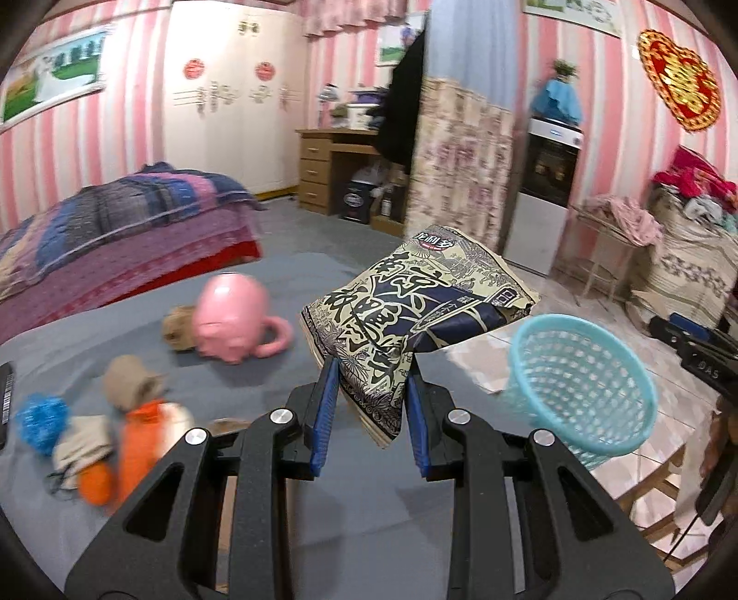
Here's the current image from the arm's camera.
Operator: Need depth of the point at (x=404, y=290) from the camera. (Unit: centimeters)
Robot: Close to 13.5 cm.
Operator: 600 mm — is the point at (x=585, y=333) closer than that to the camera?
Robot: yes
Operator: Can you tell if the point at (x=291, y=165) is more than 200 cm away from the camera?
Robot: yes
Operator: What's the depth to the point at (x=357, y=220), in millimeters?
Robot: The depth is 2210 mm.
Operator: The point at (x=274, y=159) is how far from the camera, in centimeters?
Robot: Looks like 258.3 cm.
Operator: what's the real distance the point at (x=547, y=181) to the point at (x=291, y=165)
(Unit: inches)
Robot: Around 96.7 in.
